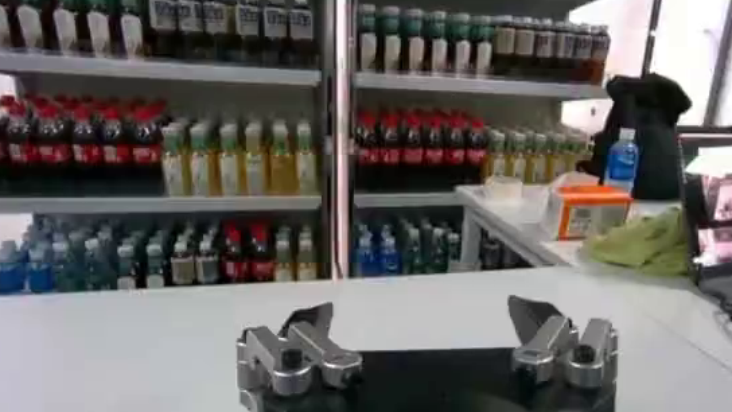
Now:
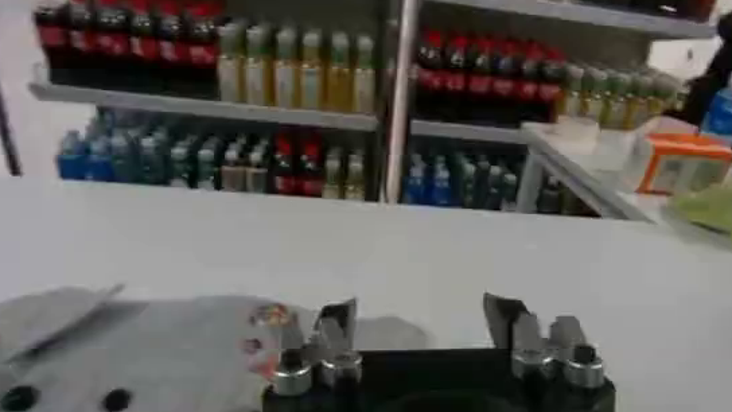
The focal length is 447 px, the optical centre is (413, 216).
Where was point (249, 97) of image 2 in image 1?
[195, 189]
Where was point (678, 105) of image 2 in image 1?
[590, 156]
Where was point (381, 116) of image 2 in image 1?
[325, 194]
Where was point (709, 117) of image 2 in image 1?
[609, 167]
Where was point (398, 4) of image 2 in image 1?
[331, 92]
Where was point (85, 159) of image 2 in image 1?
[23, 268]
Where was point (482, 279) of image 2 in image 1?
[423, 336]
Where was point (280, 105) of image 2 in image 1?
[226, 194]
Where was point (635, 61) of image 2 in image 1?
[549, 121]
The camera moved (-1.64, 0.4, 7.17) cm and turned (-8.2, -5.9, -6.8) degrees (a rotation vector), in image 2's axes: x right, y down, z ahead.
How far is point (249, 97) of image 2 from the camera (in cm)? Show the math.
In image 1: (195, 189)
Lens distortion: small
Without the rotation = (195, 189) rotated by (8.2, 5.9, 6.8) degrees = (254, 104)
Shift in y = 104 - 97 = 7 px, too small to triangulate
Depth ≈ 121.3 cm
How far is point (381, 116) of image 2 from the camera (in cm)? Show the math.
In image 1: (325, 194)
Lens distortion: small
Without the rotation = (325, 194) rotated by (8.2, 5.9, 6.8) degrees = (378, 122)
Shift in y = 122 - 116 = 6 px, too small to triangulate
Depth ≈ 121.8 cm
